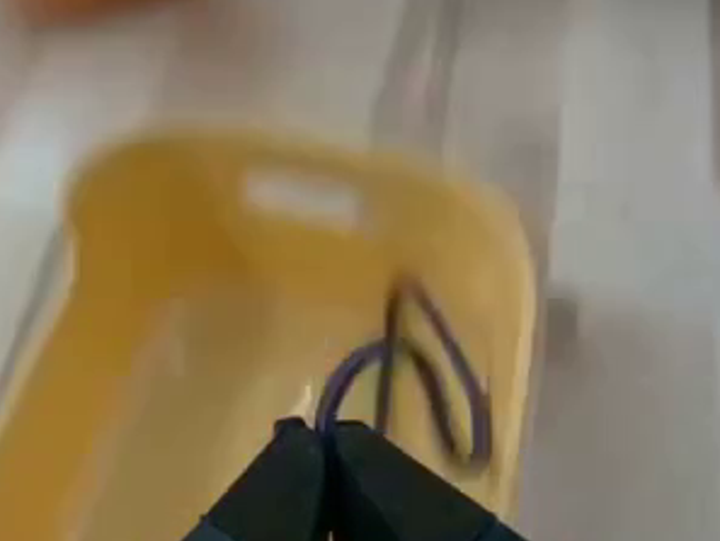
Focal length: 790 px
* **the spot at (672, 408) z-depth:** 21.1 centimeters
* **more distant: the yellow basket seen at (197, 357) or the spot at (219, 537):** the yellow basket seen at (197, 357)
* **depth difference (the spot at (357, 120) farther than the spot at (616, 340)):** 3.7 centimeters
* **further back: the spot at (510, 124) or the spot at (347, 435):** the spot at (510, 124)
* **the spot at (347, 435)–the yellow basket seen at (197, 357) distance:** 11.4 centimeters
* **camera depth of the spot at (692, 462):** 20.4 centimeters
